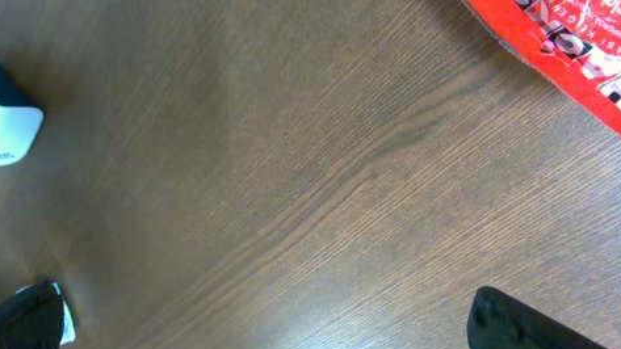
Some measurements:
the red snack bag at [578, 5] depth value: 20.9 centimetres
finger alignment to the red snack bag at [578, 5]: Right: 15.5 centimetres, up: 5.0 centimetres
